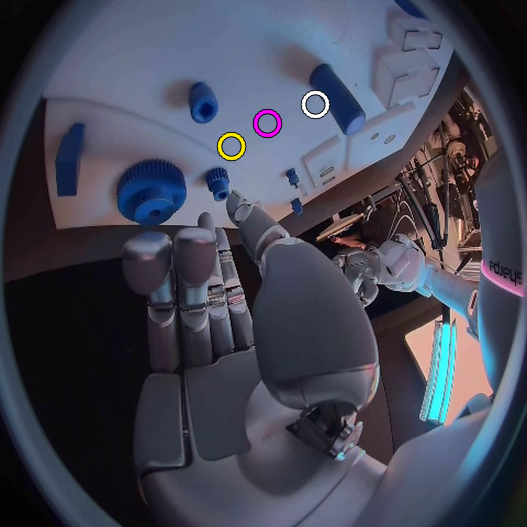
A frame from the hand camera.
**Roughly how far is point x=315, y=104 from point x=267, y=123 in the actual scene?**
Approximately 1.6 inches.

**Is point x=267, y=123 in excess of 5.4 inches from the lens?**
Nope.

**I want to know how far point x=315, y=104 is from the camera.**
Approximately 3.3 inches.

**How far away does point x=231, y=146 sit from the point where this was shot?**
Approximately 4.0 inches.

